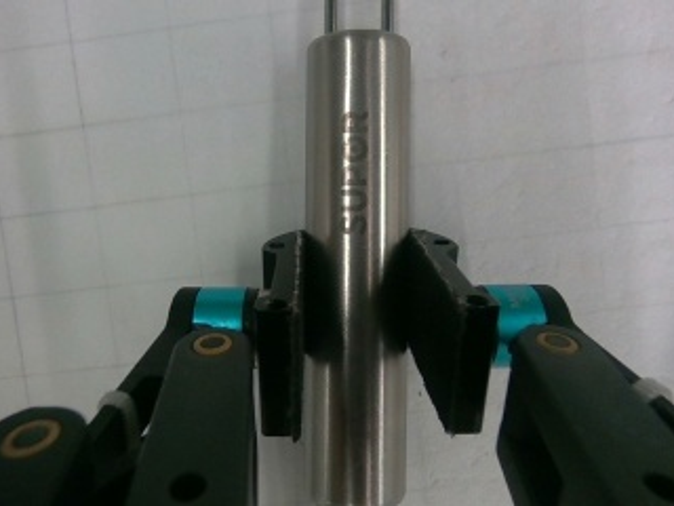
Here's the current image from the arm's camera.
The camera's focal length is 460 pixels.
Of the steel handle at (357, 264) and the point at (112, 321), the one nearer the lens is the steel handle at (357, 264).
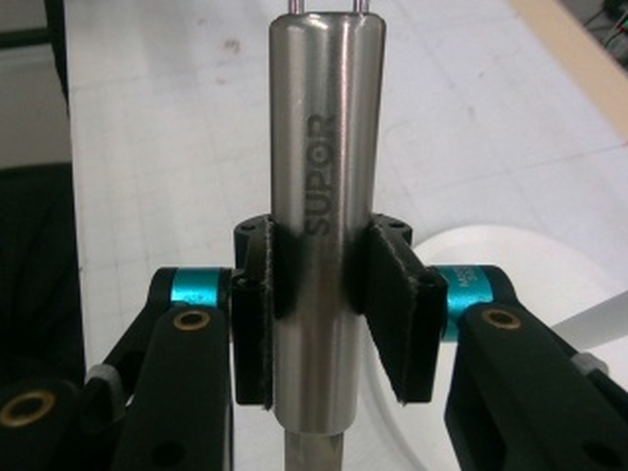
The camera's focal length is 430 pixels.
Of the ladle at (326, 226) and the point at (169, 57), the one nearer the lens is the ladle at (326, 226).
